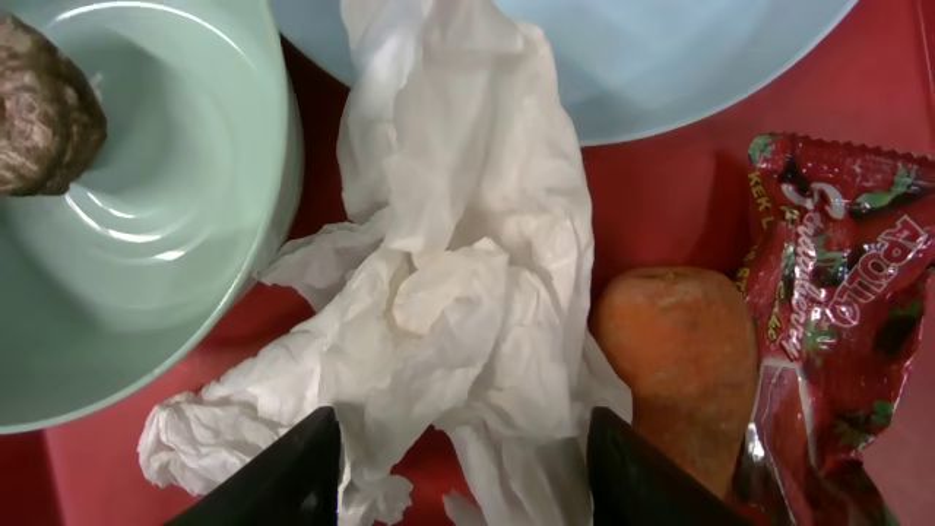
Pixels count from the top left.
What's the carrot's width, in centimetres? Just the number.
2.9
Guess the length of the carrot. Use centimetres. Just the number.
4.9
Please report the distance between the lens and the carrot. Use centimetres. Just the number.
10.1
